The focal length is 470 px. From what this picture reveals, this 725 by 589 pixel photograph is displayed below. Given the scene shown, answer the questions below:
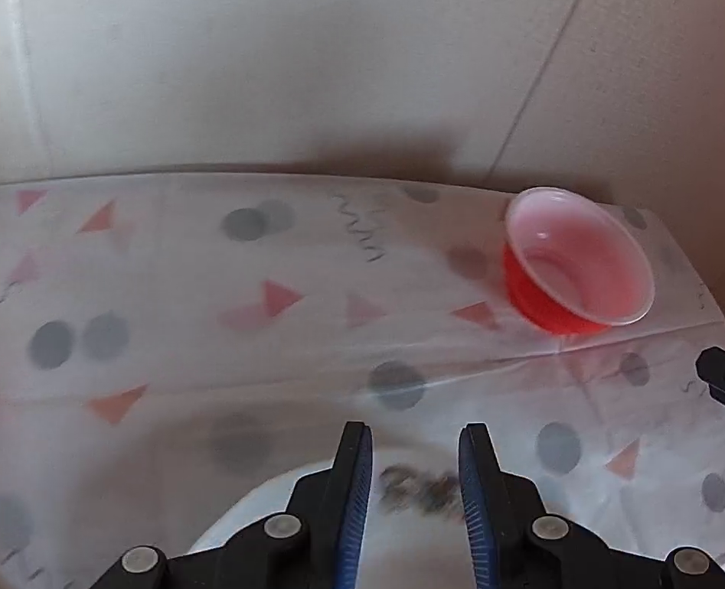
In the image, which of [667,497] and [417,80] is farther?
[417,80]

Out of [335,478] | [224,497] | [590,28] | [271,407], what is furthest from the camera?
[590,28]

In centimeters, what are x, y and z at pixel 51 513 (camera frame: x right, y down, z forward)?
(-15.4, 10.2, 17.3)

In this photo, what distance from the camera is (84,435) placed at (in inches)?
7.88

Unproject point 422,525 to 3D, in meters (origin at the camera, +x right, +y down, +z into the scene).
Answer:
(0.024, 0.098, 0.182)

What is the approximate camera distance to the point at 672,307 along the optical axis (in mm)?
347

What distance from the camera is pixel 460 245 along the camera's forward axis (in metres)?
0.334

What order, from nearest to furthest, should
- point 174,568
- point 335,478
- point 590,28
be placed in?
point 174,568, point 335,478, point 590,28

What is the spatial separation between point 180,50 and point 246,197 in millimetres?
114

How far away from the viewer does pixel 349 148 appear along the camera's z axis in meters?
0.368

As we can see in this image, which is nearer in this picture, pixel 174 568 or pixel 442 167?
pixel 174 568

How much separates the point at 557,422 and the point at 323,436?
141 millimetres

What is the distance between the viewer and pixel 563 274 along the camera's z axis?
13.29 inches

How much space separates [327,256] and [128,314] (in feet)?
0.424

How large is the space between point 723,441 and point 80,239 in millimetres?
489

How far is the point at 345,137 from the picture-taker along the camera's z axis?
35.9cm

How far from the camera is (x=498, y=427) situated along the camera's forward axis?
251 millimetres

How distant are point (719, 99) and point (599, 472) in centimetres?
44.8

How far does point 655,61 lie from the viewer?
34.0 cm

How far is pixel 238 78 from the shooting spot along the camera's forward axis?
290 millimetres

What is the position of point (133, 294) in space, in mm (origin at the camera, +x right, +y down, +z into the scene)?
(-135, -1, 254)

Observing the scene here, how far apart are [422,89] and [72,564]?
37.7cm

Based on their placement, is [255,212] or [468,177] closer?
[255,212]
